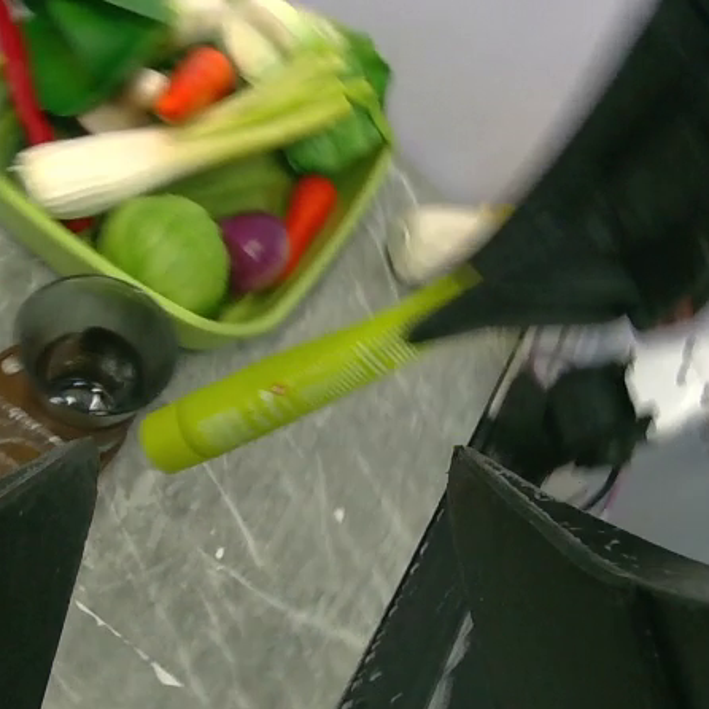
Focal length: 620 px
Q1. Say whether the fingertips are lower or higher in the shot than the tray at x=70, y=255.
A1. Lower.

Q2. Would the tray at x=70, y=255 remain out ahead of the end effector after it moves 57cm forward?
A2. No.

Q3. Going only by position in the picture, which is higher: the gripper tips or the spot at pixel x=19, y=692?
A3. The gripper tips.

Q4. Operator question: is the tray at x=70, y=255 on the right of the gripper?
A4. No.

